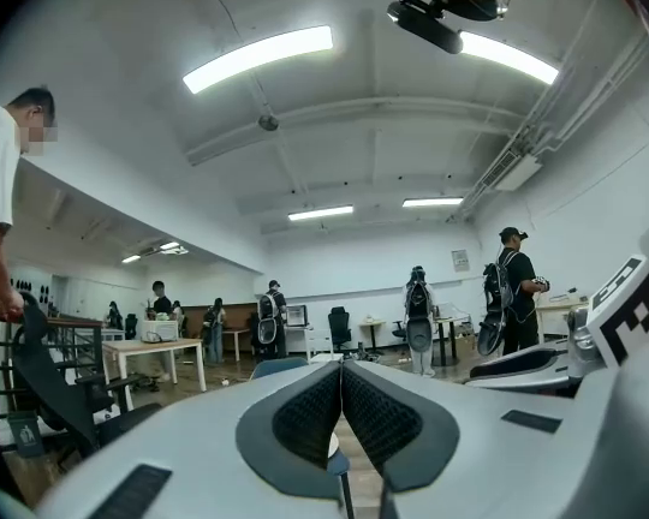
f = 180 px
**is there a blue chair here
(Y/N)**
Y

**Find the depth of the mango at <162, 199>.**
The camera can't see the mango from here.

